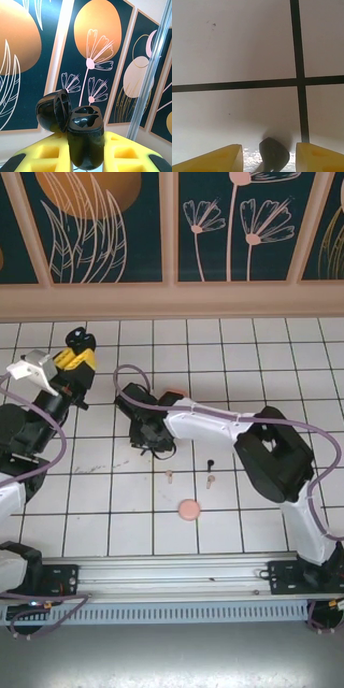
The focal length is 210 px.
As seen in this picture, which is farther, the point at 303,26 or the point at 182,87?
the point at 182,87

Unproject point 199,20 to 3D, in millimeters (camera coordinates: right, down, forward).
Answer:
(-30, -34, 108)

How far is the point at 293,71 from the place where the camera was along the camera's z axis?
0.101 m

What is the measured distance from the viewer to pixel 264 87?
10.7cm

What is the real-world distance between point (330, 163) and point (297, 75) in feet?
0.142

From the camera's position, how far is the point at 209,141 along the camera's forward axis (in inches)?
4.84

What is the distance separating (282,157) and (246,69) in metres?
0.048

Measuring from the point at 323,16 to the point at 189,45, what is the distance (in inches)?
2.71

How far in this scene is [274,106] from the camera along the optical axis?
108 mm

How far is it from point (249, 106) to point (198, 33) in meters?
0.046

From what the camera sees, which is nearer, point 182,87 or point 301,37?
point 301,37

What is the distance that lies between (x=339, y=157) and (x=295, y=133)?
0.115 ft

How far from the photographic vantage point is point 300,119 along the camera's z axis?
106mm

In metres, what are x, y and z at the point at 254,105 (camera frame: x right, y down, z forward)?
(-0.002, 0.010, 0.111)

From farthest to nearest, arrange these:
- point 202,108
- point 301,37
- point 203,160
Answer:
1. point 202,108
2. point 301,37
3. point 203,160

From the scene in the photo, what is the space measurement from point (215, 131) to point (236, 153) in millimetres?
43

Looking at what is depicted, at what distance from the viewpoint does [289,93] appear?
0.104 metres

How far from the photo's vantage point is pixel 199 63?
0.371 feet

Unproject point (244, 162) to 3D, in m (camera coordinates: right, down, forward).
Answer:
(-0.007, 0.042, 0.120)

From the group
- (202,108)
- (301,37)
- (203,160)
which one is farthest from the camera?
(202,108)

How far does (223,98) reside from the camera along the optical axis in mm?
114

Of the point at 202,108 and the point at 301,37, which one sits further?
the point at 202,108

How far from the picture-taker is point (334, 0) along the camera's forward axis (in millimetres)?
89
